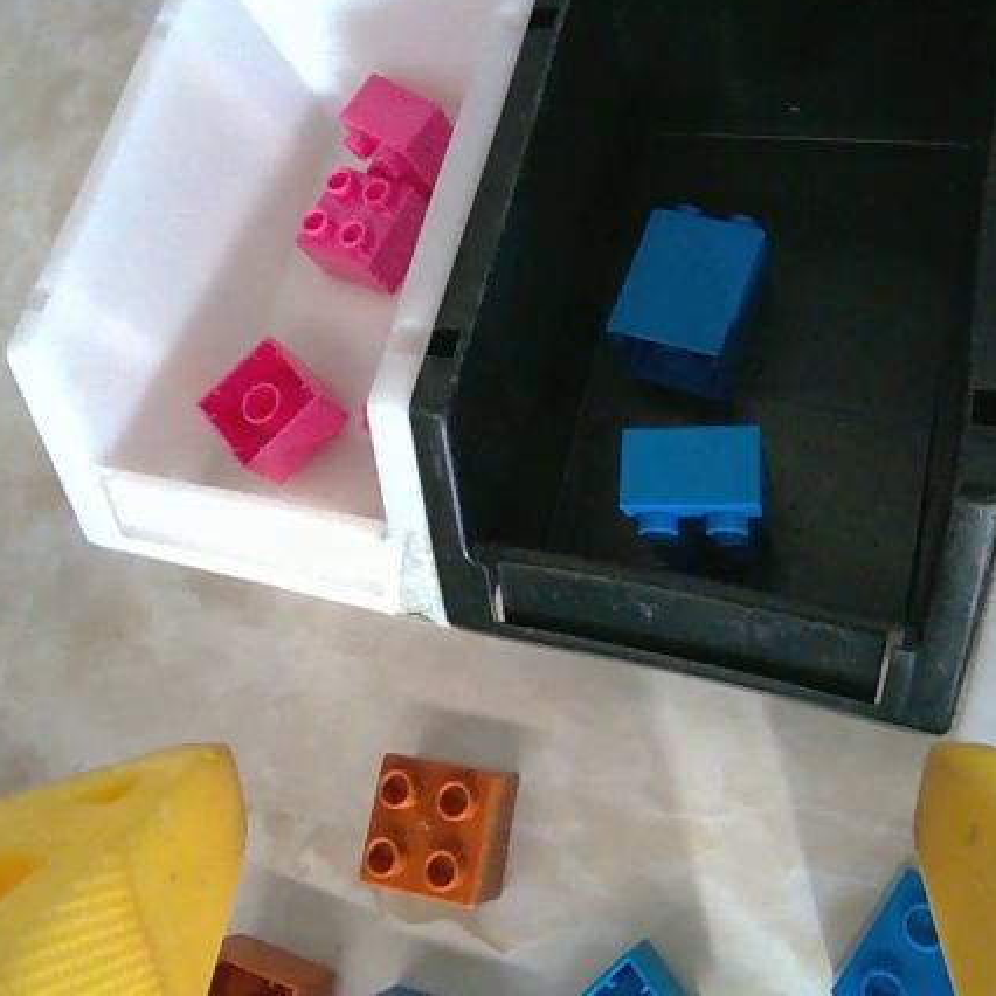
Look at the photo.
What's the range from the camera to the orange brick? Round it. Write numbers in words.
Nine inches.

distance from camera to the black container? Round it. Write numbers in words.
Eight inches.

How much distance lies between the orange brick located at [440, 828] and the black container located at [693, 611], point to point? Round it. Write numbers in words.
Three inches.

